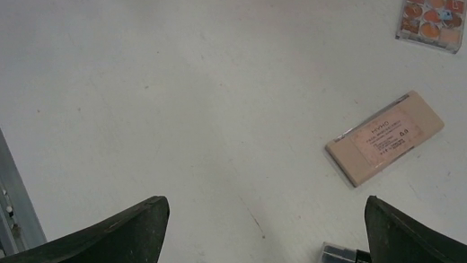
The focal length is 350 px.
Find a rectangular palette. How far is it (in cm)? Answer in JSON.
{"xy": [433, 18], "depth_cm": 36.9}
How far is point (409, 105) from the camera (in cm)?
32.9
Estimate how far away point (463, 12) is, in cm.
37.1
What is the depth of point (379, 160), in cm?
30.9
